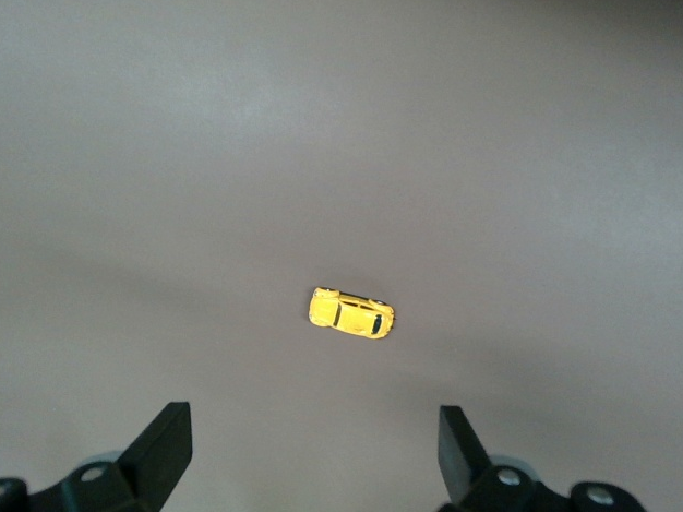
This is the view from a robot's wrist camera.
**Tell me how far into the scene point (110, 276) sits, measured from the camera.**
575 mm.

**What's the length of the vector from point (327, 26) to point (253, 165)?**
189 mm.

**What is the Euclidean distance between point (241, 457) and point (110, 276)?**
312 mm.

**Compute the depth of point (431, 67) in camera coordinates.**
502 mm.

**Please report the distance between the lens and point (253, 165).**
538 mm.

